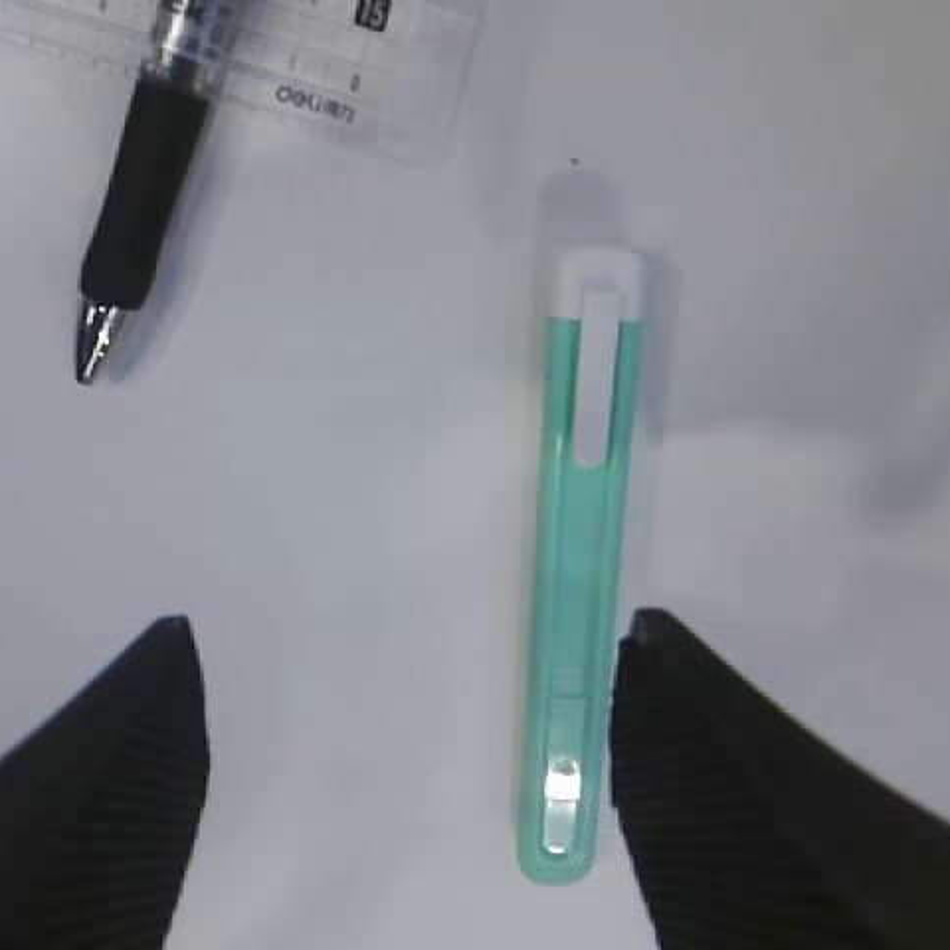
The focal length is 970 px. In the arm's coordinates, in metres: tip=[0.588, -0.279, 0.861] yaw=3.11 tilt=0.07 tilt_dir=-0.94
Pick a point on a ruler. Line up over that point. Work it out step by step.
Ruler: at (373, 70)
Going straight down, the gripper lands at: (413, 453)
Offset right in the image ≈ -0.007 m
Offset up in the image ≈ 0.066 m
Image right, in the arm's axes = (cos(yaw), sin(yaw)) = (cos(3.11), sin(3.11)) = (-1.000, 0.032)
Image up, in the arm's axes = (-sin(yaw), cos(yaw)) = (-0.032, -1.000)
Move = offset right × image right + offset up × image up = -0.007 × (-1.000, 0.032) + 0.066 × (-0.032, -1.000) = (0.005, -0.066) m
Target = tip + move = (0.588, -0.279) + (0.005, -0.066) = (0.593, -0.345) m
Length of the move = √(0.005² + (-0.066)²) = 0.066 m
Lined up before moving (within 0.02 m)? 0.066 ≥ 0.02, so no
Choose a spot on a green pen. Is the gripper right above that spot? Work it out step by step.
Green pen: at (596, 321)
Going straight down, the gripper lands at: (413, 453)
Offset right in the image ≈ 0.030 m
Offset up in the image ≈ 0.027 m
Image right, in the arm's axes = (cos(yaw), sin(yaw)) = (cos(3.11), sin(3.11)) = (-1.000, 0.032)
Image up, in the arm's axes = (-sin(yaw), cos(yaw)) = (-0.032, -1.000)
Move = offset right × image right + offset up × image up = 0.030 × (-1.000, 0.032) + 0.027 × (-0.032, -1.000) = (-0.031, -0.026) m
Target = tip + move = (0.588, -0.279) + (-0.031, -0.026) = (0.557, -0.305) m
Length of the move = √((-0.031)² + (-0.026)²) = 0.040 m
Lined up (within 0.02 m)? 0.040 ≥ 0.02, so no
